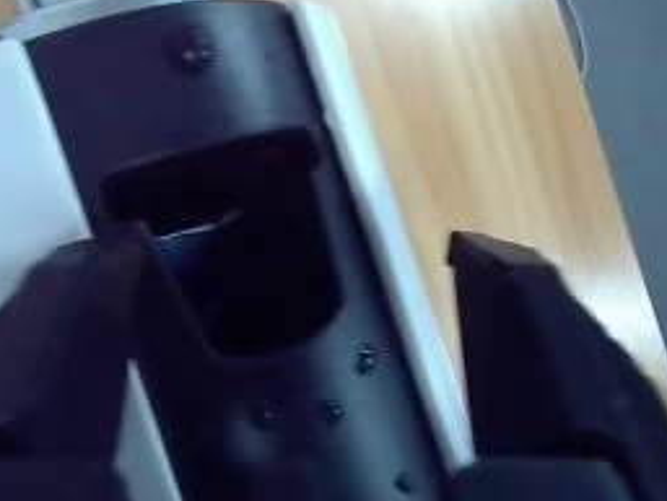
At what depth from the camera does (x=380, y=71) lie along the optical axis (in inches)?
16.55

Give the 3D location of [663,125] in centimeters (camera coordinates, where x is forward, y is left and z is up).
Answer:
(174.6, -71.7, 27.0)

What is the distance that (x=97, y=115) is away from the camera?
0.378 ft

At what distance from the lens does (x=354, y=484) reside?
4.98 inches

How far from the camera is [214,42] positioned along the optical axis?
4.89 inches

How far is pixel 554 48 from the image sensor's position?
0.490 metres

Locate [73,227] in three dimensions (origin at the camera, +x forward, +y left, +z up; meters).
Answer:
(0.114, 0.039, 0.004)

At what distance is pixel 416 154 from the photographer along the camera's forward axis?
0.424 meters

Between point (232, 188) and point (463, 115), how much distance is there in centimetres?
33.2

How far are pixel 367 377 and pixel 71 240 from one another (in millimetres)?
54

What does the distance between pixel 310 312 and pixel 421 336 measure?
0.022 meters

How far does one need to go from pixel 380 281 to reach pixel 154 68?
2.07 inches

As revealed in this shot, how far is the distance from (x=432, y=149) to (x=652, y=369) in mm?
205

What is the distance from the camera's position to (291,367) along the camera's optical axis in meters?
0.126

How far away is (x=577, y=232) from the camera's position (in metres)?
0.477

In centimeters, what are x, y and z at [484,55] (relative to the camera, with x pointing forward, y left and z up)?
(45.9, -8.7, 11.2)

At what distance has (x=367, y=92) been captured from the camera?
16.29 inches
